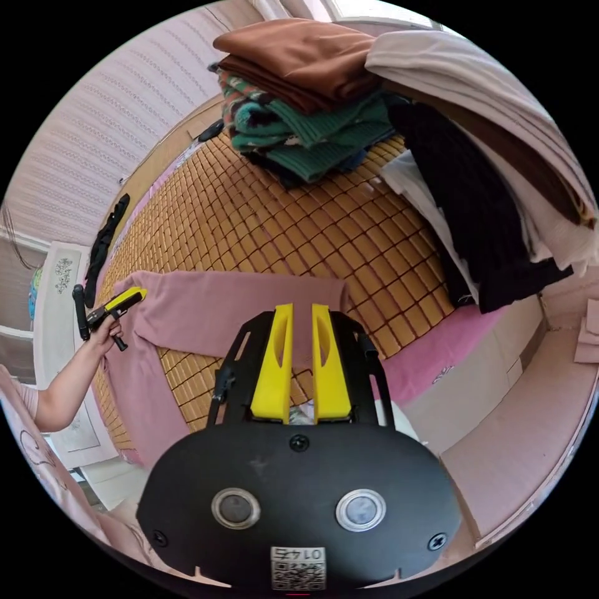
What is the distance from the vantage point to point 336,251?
0.226 metres

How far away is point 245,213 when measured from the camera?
27.9 cm

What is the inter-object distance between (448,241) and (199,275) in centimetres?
38.0

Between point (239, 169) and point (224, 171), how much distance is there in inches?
1.98

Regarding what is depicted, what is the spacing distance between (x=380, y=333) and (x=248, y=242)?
241 millimetres

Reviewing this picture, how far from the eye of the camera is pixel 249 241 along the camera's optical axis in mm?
267

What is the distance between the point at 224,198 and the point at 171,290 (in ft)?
0.725

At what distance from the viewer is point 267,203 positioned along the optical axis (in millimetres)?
269

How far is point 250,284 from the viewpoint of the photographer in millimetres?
252

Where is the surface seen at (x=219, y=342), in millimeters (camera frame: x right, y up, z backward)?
(-134, -61, -261)

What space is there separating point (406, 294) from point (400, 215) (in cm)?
11.5

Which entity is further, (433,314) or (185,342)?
(185,342)

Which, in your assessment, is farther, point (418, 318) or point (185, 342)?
point (185, 342)

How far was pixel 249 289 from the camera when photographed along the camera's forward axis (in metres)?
0.252

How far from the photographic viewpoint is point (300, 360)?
0.222 m

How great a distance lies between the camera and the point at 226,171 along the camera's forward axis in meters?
0.316

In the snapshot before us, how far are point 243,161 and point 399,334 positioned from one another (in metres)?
0.458

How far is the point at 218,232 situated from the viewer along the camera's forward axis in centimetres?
29.2

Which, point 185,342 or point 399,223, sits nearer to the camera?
point 399,223

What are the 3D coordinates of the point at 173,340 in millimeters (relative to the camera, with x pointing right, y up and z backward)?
(-261, -72, -295)

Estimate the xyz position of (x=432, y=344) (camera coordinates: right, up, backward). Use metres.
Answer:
(0.167, -0.051, -0.181)
